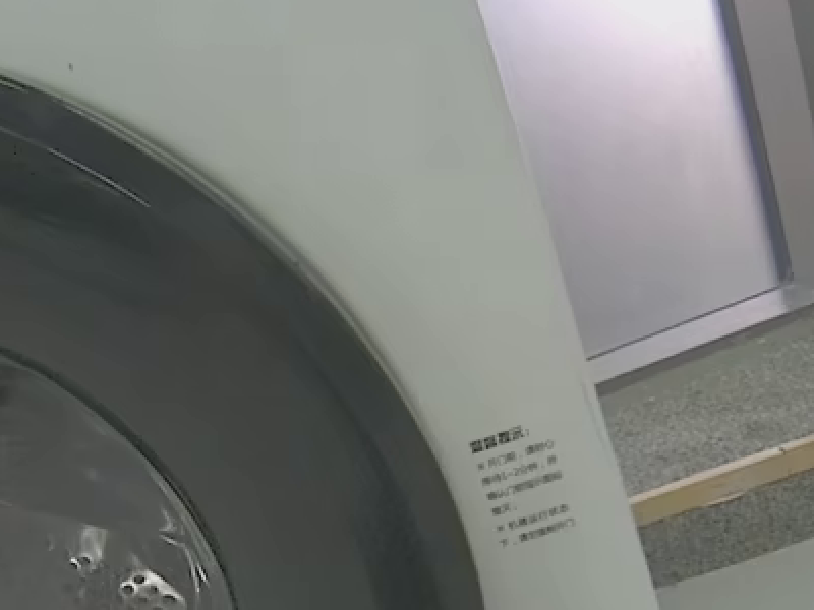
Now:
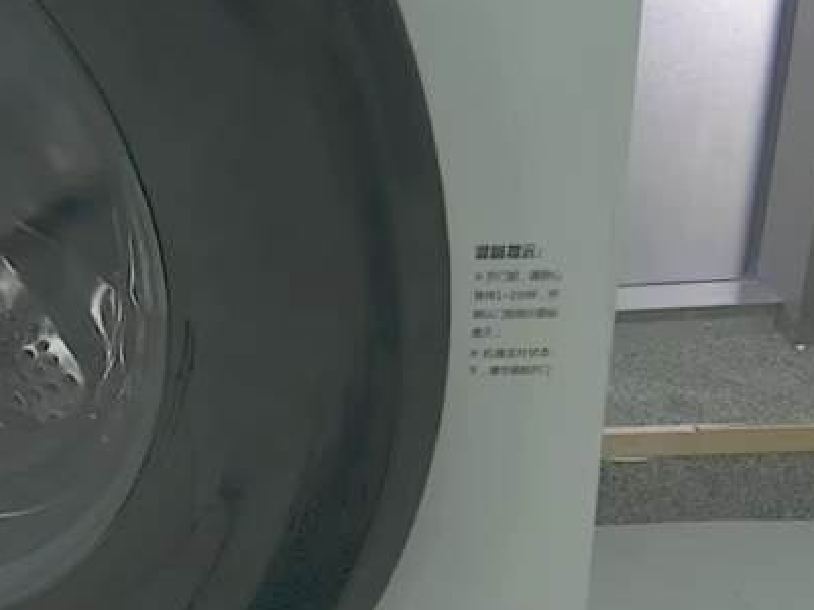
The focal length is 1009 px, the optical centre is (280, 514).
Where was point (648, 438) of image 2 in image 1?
[736, 473]
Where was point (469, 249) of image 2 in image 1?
[462, 448]
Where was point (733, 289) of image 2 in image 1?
[776, 299]
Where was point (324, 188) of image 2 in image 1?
[315, 448]
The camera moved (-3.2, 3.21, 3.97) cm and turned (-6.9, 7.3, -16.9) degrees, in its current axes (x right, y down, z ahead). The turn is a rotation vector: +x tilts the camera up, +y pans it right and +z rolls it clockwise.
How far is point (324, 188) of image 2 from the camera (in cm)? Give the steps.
Match in image 1: (315, 448)
Lens distortion: small
Corrected for the turn = (315, 448) rotated by (6.9, -7.3, 16.9) degrees = (224, 320)
Shift in y = 320 − 188 = 132 px
Pixels from centre = 320 − 514 = -194 px
Depth = (focal length × move down − pixels from centre × move ahead) ÷ shift = (1009 × 3.21 − (-194) × 3.97) ÷ 132 = (3238.89 − (-770.18)) ÷ 132 = 4009.07 ÷ 132 = 30.4 cm
